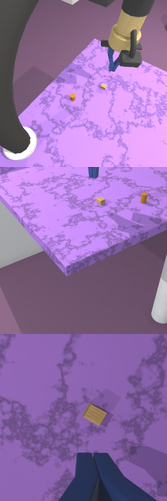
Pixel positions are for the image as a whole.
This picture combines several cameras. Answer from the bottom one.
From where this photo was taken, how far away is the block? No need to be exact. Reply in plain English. The camera sees the block at a depth of 17 cm.
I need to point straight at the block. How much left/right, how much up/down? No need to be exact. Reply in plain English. Before approaching the block, the arm must first move 1 cm to the right and 2 cm up.
